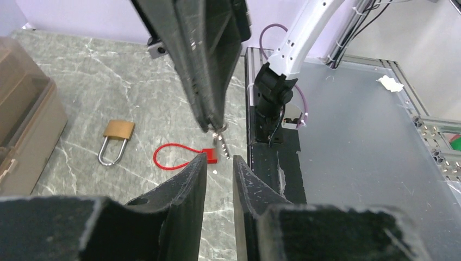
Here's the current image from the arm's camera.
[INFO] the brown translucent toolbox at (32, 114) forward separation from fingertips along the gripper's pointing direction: 19.7 cm
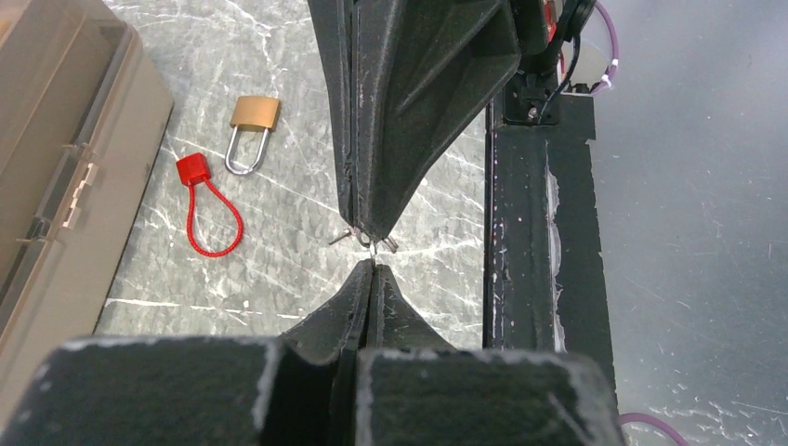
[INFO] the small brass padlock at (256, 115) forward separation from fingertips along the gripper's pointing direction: 35.4 cm
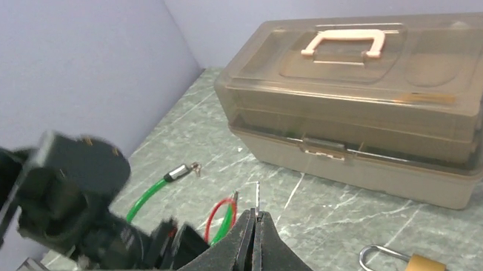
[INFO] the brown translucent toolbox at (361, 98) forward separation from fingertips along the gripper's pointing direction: 26.0 cm
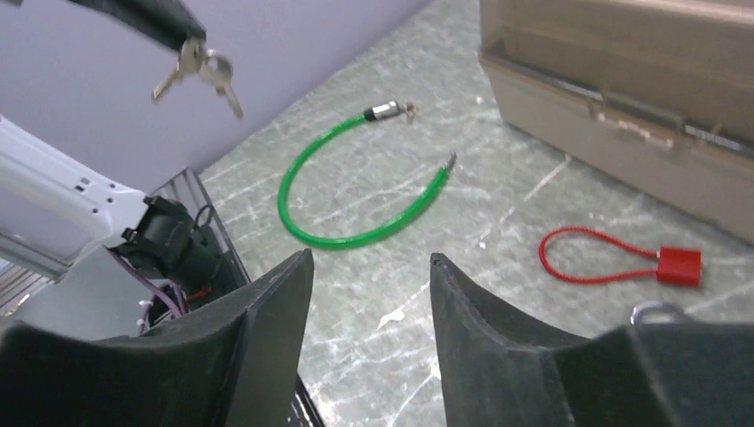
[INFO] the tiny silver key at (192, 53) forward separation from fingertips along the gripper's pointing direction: 6.6 cm
